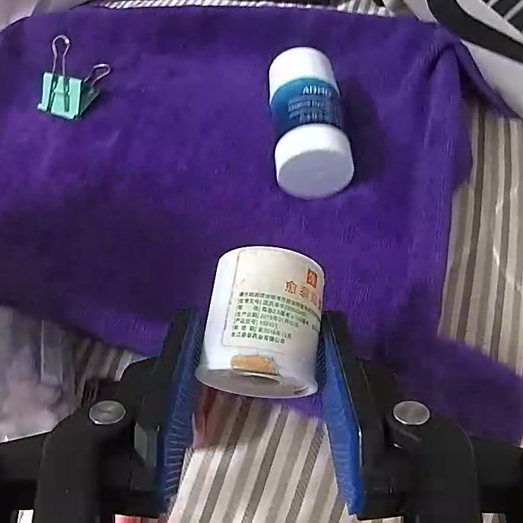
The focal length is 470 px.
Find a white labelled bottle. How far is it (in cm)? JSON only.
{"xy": [265, 321], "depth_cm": 10.2}
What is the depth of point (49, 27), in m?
0.33
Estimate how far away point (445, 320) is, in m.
0.19
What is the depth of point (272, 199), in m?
0.23
